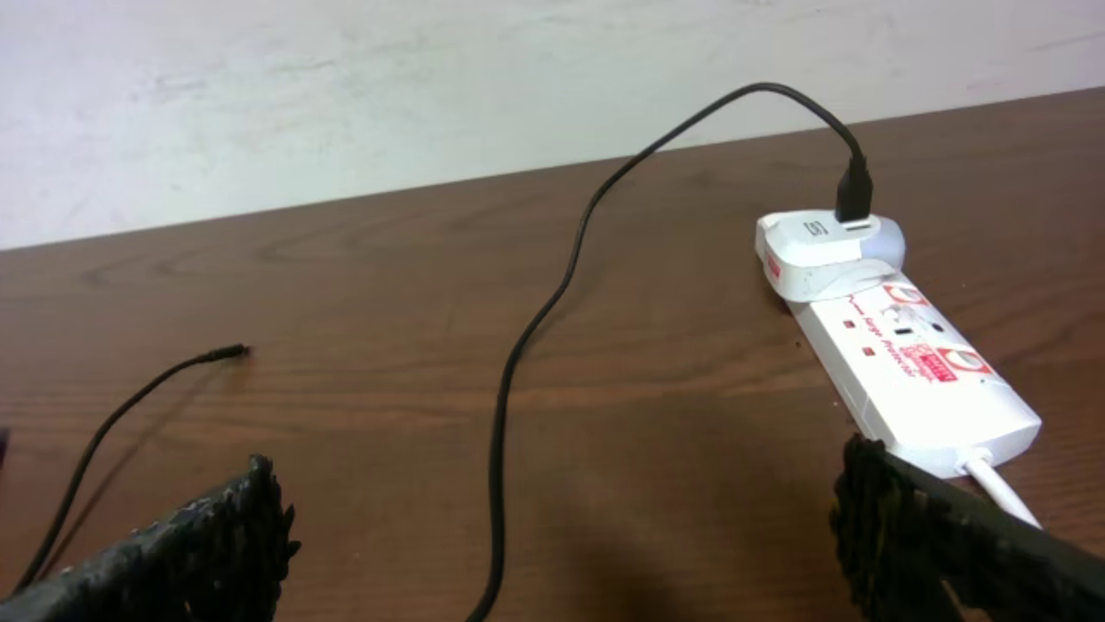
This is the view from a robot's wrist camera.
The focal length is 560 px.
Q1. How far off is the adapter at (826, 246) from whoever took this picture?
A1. The depth is 30.3 centimeters.

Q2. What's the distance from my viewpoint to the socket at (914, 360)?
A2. I'd estimate 26.6 centimeters.

